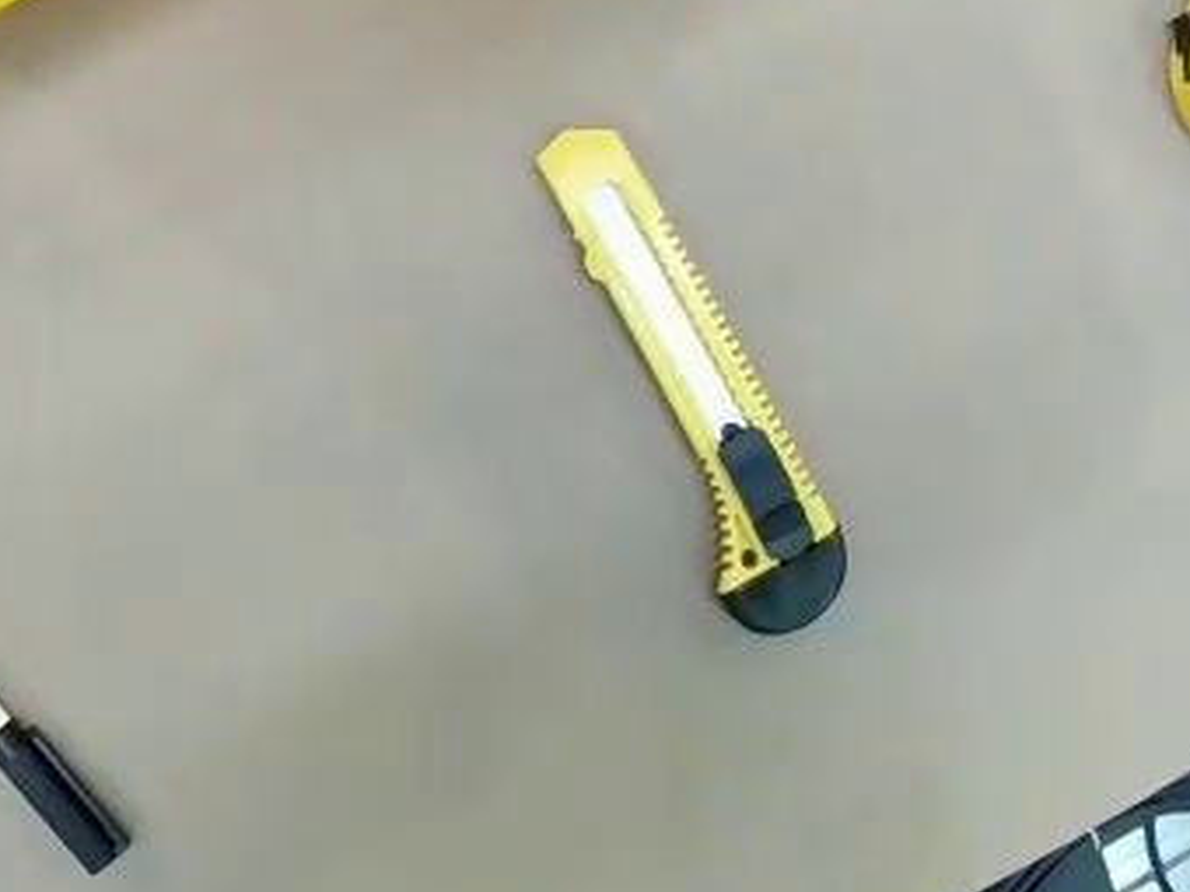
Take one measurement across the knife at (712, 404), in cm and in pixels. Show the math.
Physical span ≈ 14.3 cm
Edges: (599, 132), (805, 625)
Span in pixels = √((805 − 599)² + (625 − 132)²) = 534 px
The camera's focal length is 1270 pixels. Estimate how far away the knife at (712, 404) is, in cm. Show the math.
Distance from the camera = focal length × physical span / span in pixels = 1270 × 14.3 / 534 = 34.0 cm
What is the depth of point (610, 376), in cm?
33.4
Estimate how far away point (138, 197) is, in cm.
31.9
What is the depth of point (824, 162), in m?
0.32
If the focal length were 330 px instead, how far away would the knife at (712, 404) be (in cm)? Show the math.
Distance from the camera = focal length × physical span / span in pixels = 330 × 14.3 / 534 = 8.8 cm
